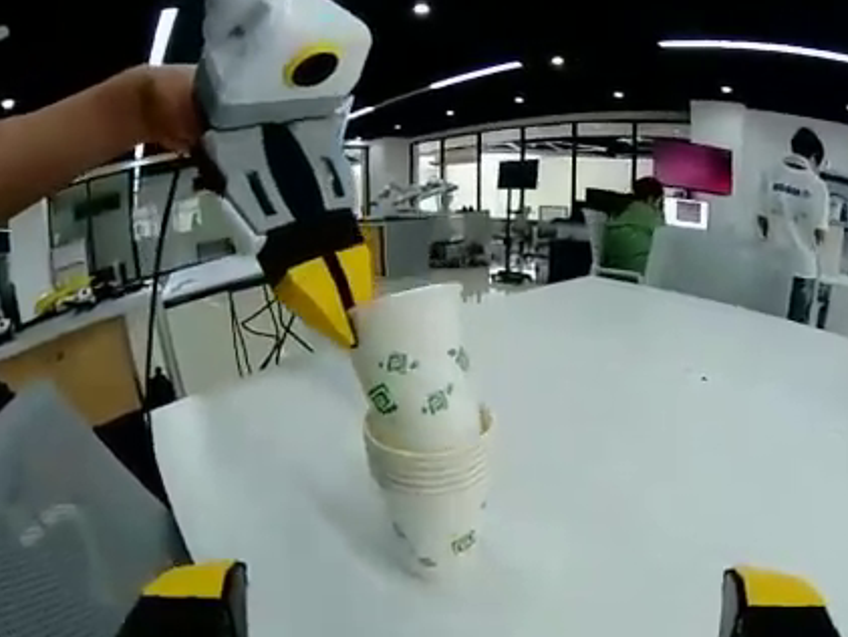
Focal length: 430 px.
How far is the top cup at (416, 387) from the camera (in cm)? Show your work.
Actual span ≈ 8.0 cm
Edge pixels: (401, 294), (427, 451)
Span in the image = √((427 − 401)² + (451 − 294)²) = 159 px
Depth = focal length × actual span / span in the image = 430 × 8.0 / 159 = 21.6 cm
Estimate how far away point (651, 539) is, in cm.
28.0
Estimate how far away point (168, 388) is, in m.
1.61
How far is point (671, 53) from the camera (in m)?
3.08
